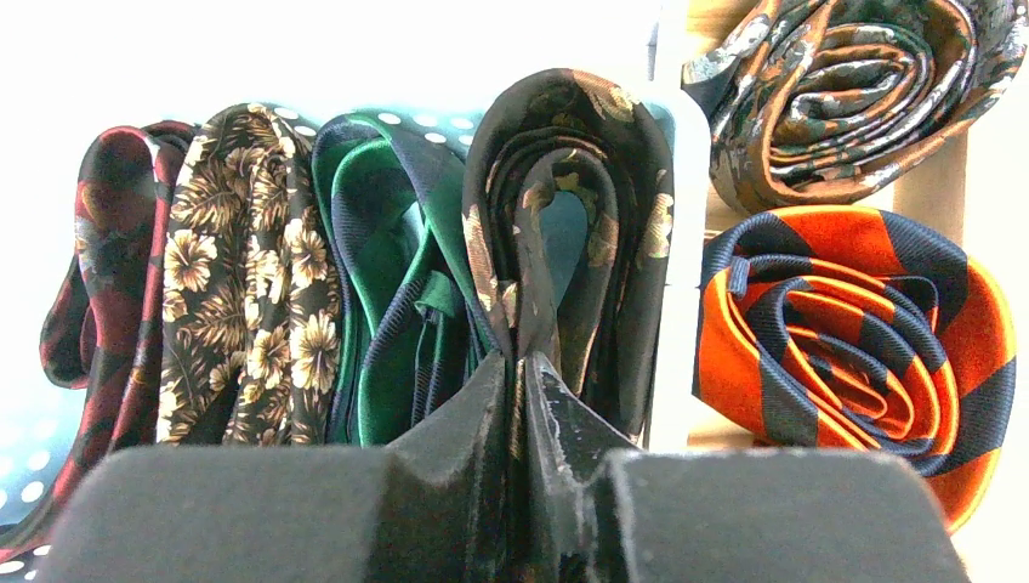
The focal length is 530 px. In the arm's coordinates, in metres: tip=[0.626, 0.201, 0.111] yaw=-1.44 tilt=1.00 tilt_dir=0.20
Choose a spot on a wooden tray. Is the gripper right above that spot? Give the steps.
Wooden tray: pixel (962, 193)
Where the gripper would land: (516, 362)
Offset right in the image ≈ 0.160 m
Offset up in the image ≈ 0.060 m
Image right, in the arm's axes = (cos(yaw), sin(yaw)) = (cos(-1.44), sin(-1.44)) = (0.130, -0.991)
Image up, in the arm's axes = (-sin(yaw), cos(yaw)) = (0.991, 0.130)
Move = offset right × image right + offset up × image up = 0.160 × (0.130, -0.991) + 0.060 × (0.991, 0.130) = (0.080, -0.151) m
Goal = tip + move = (0.626, 0.201) + (0.080, -0.151) = (0.706, 0.050) m
Length of the move = √(0.080² + (-0.151)²) = 0.171 m
Lined up (within 0.02 m)? 0.171 ≥ 0.02, so no
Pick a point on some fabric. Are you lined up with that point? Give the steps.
Fabric: pixel (845, 84)
Where the gripper would land: (516, 362)
Offset right in the image ≈ 0.127 m
Offset up in the image ≈ 0.109 m
Image right, in the arm's axes = (cos(yaw), sin(yaw)) = (cos(-1.44), sin(-1.44)) = (0.130, -0.991)
Image up, in the arm's axes = (-sin(yaw), cos(yaw)) = (0.991, 0.130)
Move = offset right × image right + offset up × image up = 0.127 × (0.130, -0.991) + 0.109 × (0.991, 0.130) = (0.125, -0.112) m
Goal = tip + move = (0.626, 0.201) + (0.125, -0.112) = (0.751, 0.089) m
Length of the move = √(0.125² + (-0.112)²) = 0.168 m
Lined up (within 0.02 m)? 0.168 ≥ 0.02, so no
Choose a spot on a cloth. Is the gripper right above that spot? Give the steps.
Cloth: pixel (251, 279)
Where the gripper would land: (516, 362)
Offset right in the image ≈ -0.119 m
Offset up in the image ≈ 0.034 m
Image right, in the arm's axes = (cos(yaw), sin(yaw)) = (cos(-1.44), sin(-1.44)) = (0.130, -0.991)
Image up, in the arm's axes = (-sin(yaw), cos(yaw)) = (0.991, 0.130)
Move = offset right × image right + offset up × image up = -0.119 × (0.130, -0.991) + 0.034 × (0.991, 0.130) = (0.018, 0.122) m
Goal = tip + move = (0.626, 0.201) + (0.018, 0.122) = (0.644, 0.323) m
Length of the move = √(0.018² + 0.122²) = 0.123 m
Lined up (within 0.02 m)? 0.123 ≥ 0.02, so no
